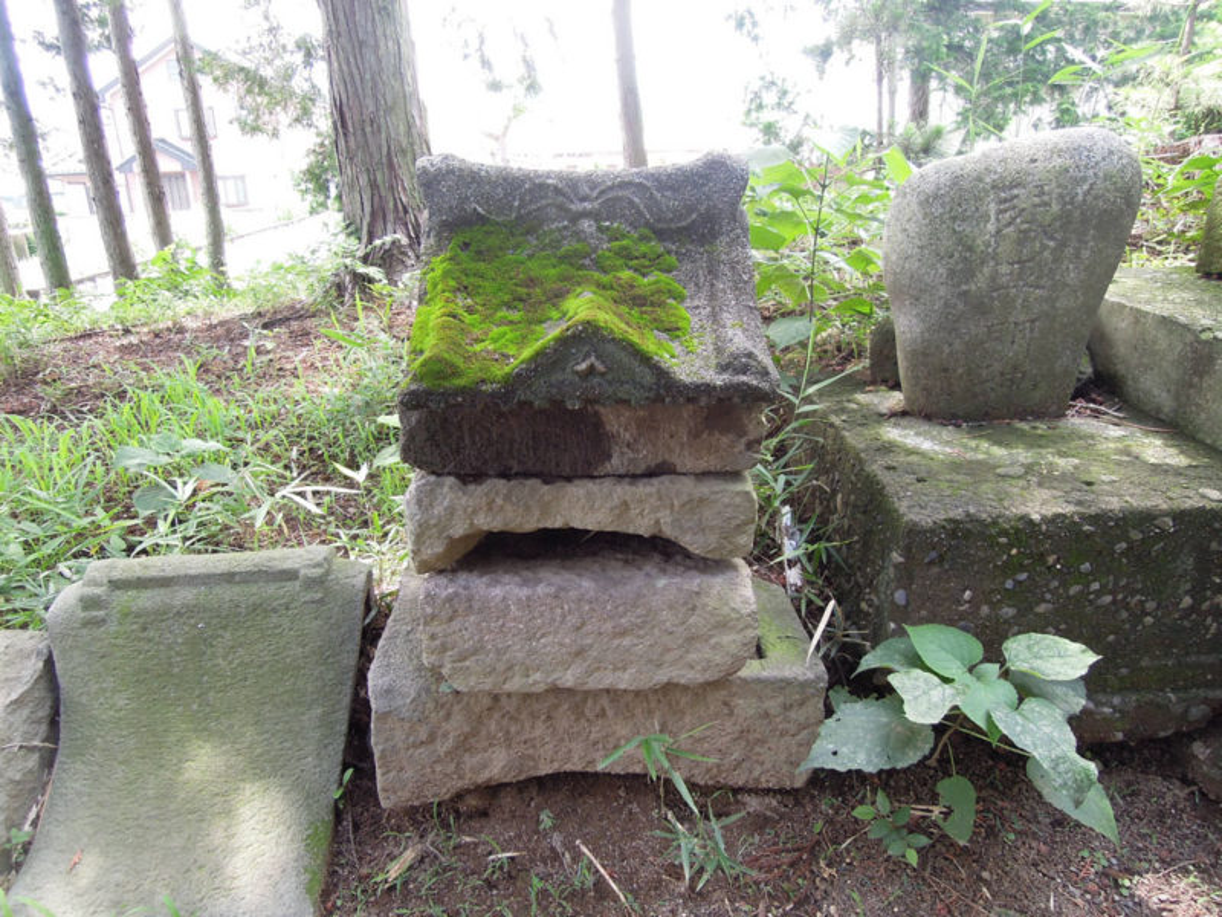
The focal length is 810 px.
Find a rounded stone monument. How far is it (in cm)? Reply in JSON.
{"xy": [1005, 269], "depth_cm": 108.5}
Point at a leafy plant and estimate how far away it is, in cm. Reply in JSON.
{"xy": [973, 712], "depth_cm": 78.4}
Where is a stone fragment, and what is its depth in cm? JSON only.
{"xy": [590, 722], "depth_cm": 94.7}
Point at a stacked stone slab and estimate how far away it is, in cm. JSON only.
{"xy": [585, 491], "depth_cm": 82.4}
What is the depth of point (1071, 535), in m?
0.915
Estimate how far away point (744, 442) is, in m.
0.805
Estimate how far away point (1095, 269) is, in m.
1.081
